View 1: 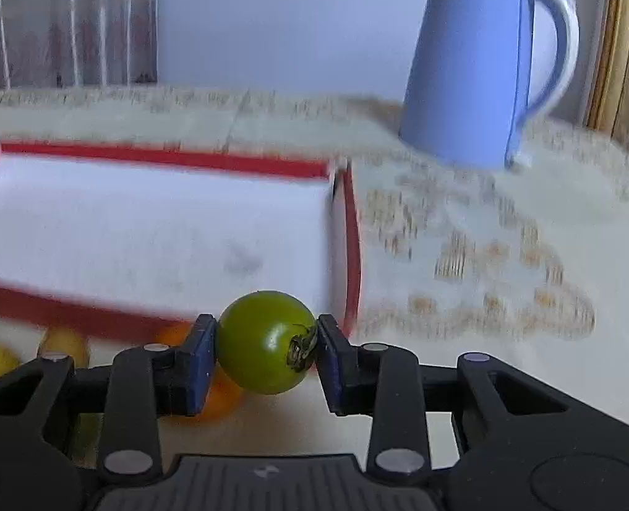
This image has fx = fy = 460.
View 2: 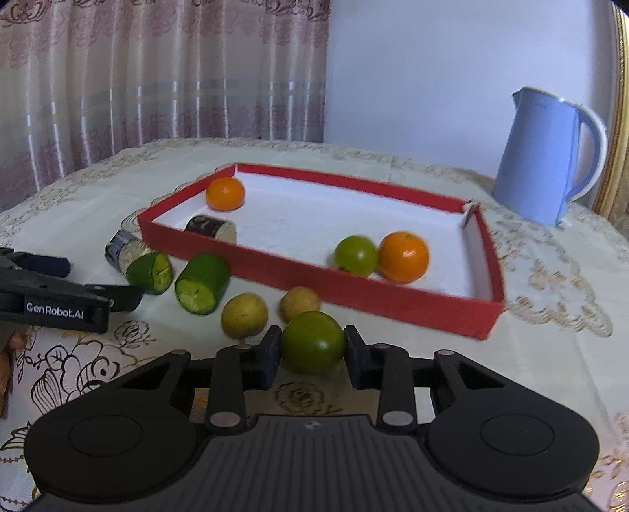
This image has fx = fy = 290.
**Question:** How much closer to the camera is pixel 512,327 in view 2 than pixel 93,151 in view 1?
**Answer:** 6.3 inches.

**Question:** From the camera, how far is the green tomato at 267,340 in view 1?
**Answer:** 5.0 inches.

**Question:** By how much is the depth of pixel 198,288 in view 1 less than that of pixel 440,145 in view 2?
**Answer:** 28.8 inches.

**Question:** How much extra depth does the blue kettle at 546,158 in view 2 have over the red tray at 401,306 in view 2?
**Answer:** 6.2 inches.

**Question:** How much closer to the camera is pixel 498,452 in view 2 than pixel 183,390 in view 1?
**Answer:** 2.0 inches.

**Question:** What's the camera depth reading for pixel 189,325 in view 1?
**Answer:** 7.7 inches.

